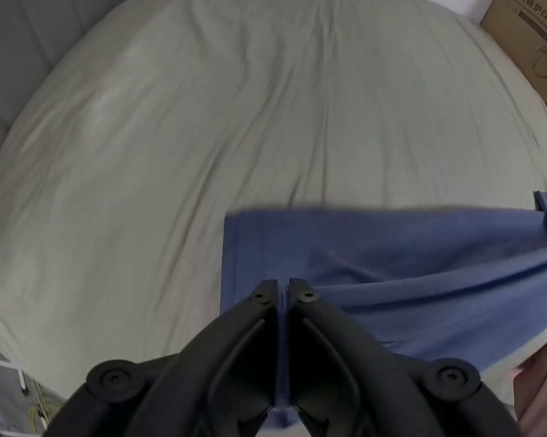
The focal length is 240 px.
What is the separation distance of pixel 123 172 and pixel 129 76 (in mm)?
174

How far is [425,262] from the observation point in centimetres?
19.6

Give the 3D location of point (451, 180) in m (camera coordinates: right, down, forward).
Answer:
(0.215, -0.040, 0.234)

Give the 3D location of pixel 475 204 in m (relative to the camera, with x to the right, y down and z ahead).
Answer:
(0.247, -0.008, 0.225)

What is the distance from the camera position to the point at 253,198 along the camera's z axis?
0.213 m

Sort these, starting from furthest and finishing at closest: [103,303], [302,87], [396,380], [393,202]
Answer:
[302,87], [393,202], [103,303], [396,380]

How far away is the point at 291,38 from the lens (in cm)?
31.1

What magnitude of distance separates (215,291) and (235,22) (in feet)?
1.412

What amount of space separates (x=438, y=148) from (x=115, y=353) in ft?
1.358

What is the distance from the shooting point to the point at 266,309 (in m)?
0.087

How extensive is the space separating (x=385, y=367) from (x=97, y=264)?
0.763 feet

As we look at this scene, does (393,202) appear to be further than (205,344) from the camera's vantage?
Yes

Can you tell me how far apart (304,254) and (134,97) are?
284mm

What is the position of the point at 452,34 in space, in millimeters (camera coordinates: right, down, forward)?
(535, -524, 421)

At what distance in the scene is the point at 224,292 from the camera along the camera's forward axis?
0.184 m

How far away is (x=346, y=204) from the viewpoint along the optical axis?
21.6 cm

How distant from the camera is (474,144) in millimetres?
259

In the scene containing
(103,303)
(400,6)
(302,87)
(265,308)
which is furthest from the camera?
(400,6)

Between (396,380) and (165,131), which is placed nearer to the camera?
(396,380)

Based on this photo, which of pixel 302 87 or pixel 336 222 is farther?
pixel 302 87

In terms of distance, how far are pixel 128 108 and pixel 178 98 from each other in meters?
0.069

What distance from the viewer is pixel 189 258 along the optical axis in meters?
0.192

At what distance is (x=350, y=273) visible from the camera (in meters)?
0.194
